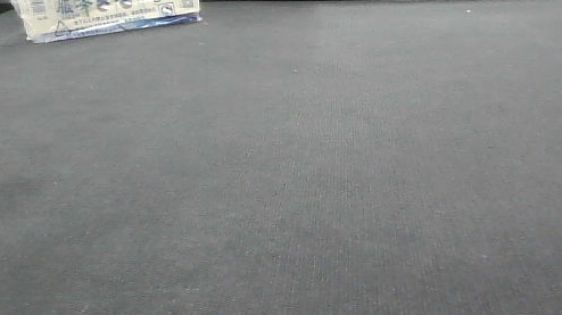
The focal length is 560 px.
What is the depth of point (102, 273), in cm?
30.3
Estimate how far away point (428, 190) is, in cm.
38.0
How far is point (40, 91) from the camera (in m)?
0.583
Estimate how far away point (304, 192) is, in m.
0.383
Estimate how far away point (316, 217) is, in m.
0.355
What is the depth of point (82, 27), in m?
0.791
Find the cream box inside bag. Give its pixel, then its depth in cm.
(104, 1), 79.4 cm
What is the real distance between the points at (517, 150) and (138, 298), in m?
0.290
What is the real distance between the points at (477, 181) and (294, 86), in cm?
25.9
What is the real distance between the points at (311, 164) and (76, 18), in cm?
53.8
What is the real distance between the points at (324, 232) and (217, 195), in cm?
8.7
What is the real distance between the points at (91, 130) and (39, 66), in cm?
26.1
